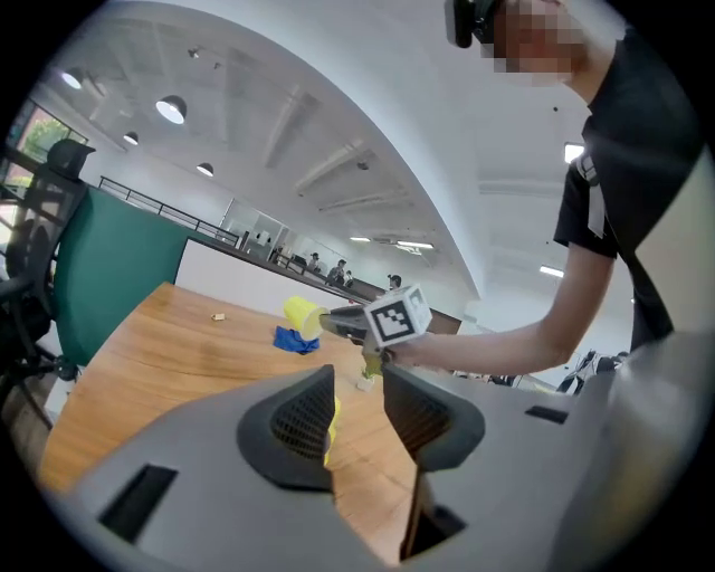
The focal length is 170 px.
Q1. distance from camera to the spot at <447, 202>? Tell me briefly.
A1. Roughly 1.69 m.

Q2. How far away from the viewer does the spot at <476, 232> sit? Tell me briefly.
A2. Roughly 2.57 m from the viewpoint.

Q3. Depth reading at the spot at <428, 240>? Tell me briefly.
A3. Approximately 4.47 m.

